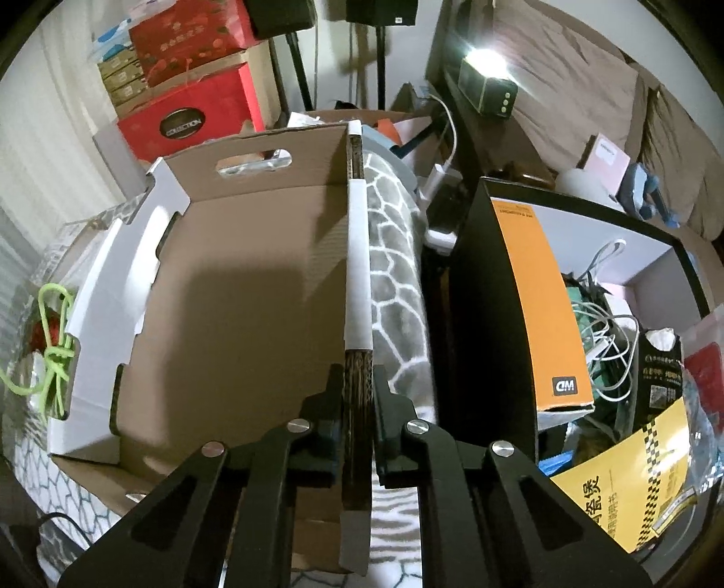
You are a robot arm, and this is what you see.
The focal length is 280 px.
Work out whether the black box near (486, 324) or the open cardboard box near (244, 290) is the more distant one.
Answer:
The open cardboard box
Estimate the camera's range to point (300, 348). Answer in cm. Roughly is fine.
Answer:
15 cm
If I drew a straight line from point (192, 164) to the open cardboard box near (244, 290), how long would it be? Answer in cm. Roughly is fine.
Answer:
13 cm
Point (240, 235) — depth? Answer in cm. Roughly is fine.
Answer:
20 cm
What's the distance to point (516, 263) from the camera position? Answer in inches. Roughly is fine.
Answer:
5 in
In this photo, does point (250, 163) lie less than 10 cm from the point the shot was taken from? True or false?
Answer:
False
